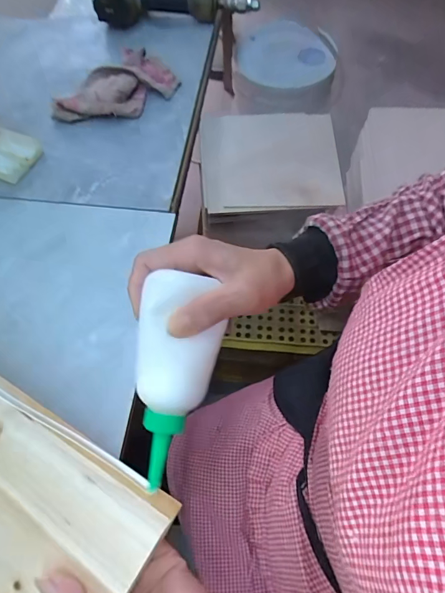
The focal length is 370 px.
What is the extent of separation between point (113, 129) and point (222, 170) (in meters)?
0.17

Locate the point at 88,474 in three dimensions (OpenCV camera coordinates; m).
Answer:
(-0.098, 0.130, 0.273)

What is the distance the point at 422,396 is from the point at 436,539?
0.06 meters

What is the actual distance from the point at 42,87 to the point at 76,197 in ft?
0.94

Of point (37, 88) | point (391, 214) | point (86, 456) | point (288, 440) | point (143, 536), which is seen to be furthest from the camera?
point (37, 88)

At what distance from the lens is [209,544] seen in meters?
0.44

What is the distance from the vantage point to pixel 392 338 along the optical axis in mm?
199

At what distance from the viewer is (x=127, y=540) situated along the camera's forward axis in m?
0.26

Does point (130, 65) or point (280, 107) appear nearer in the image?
point (130, 65)

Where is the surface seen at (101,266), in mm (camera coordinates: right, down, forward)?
(-142, -35, 441)

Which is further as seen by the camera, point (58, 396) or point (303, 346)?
point (303, 346)

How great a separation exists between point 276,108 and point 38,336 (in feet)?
3.27

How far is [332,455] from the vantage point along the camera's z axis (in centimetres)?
21.7

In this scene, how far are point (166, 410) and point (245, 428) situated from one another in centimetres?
22.0

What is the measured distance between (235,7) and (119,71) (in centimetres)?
27.5

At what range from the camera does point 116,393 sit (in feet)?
1.20

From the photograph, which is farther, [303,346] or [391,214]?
[303,346]

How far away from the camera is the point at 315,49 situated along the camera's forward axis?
1.13 metres

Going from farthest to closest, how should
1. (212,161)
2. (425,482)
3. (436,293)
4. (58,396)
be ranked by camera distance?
1. (212,161)
2. (58,396)
3. (436,293)
4. (425,482)

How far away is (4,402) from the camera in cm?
30.3

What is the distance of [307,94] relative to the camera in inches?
43.57

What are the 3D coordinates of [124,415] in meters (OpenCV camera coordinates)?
(-0.094, 0.115, 0.359)

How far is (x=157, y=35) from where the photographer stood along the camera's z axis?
0.65 m
